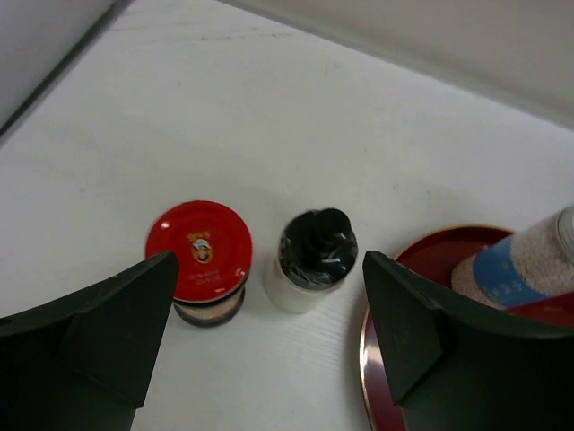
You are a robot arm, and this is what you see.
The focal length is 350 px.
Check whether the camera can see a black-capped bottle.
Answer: yes
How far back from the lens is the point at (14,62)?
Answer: 43 cm
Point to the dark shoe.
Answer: I can't find the dark shoe in this picture.
